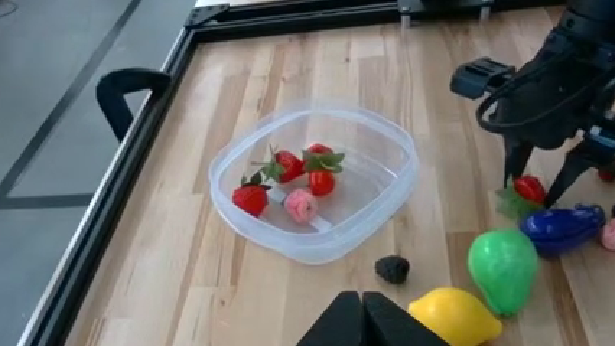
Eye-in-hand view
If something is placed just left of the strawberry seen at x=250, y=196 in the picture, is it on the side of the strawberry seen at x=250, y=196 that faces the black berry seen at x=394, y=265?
No
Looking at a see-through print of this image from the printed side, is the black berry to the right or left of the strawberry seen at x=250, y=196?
Right
